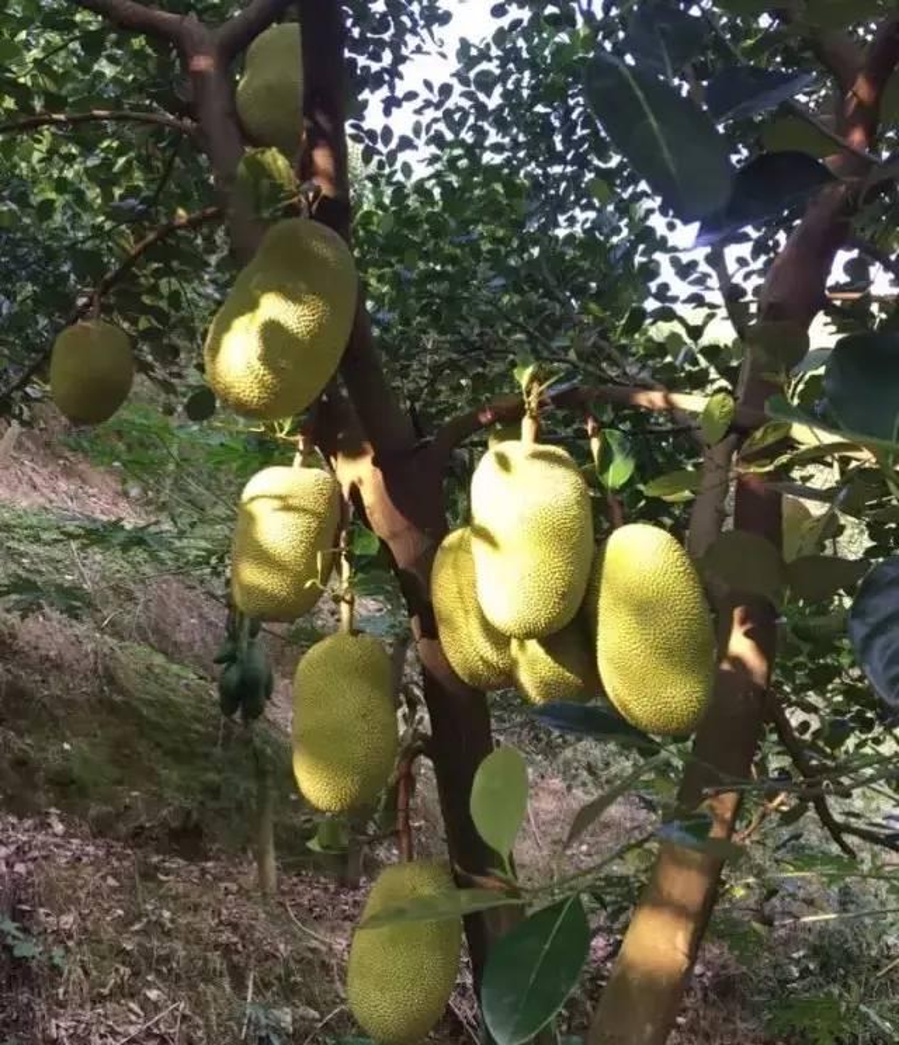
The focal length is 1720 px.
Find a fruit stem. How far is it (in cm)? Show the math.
Location: (346, 582)
Endpoints: (347, 518), (349, 634)
Apparent size = √((349 − 347)² + (634 − 518)²) = 116 px
Actual size ≈ 23.5 cm
Distance from the camera = focal length × actual size / apparent size = 1720 × 23.5 / 116 = 348.4 cm
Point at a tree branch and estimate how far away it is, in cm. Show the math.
Location: (579, 399)
Endpoints: (438, 430), (762, 410)
Apparent size = √((762 − 438)² + (430 − 410)²) = 325 px
Actual size ≈ 58.8 cm
Distance from the camera = focal length × actual size / apparent size = 1720 × 58.8 / 325 = 311.2 cm
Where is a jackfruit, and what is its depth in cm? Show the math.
Location: (653, 629)
Endpoints: (634, 523), (670, 733)
Apparent size = √((670 − 634)² + (733 − 523)²) = 213 px
Actual size ≈ 38.5 cm
Distance from the camera = focal length × actual size / apparent size = 1720 × 38.5 / 213 = 310.9 cm
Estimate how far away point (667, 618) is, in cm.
308.5
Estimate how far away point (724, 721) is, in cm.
307.0
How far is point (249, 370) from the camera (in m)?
3.378
